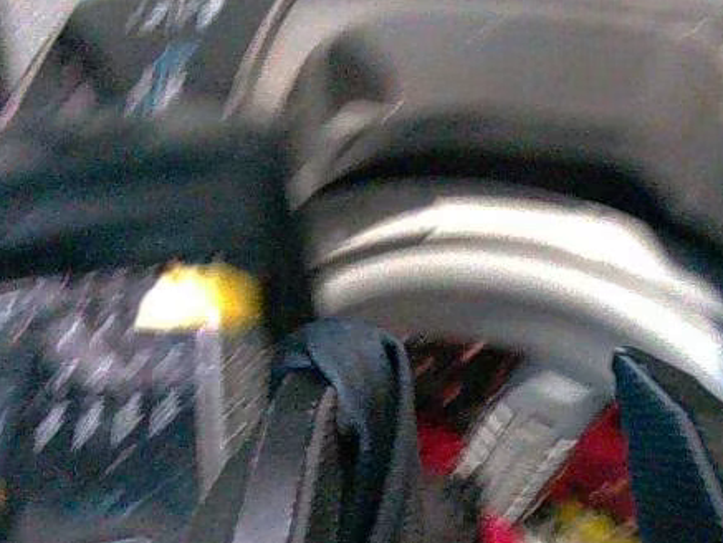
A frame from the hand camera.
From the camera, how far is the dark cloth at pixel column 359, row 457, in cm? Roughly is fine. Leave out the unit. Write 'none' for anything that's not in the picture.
10

